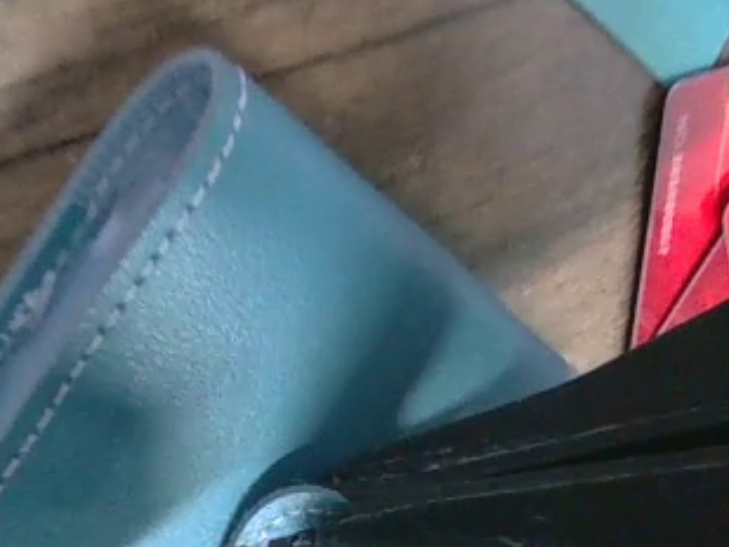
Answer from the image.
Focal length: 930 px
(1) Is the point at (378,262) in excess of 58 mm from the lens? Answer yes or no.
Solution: yes
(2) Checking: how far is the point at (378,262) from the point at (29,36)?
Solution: 4.8 cm
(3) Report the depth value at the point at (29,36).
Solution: 9.3 cm
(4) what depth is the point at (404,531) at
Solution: 10.6 cm
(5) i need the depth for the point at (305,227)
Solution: 10.3 cm
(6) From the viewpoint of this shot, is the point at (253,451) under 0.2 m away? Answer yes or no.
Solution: yes
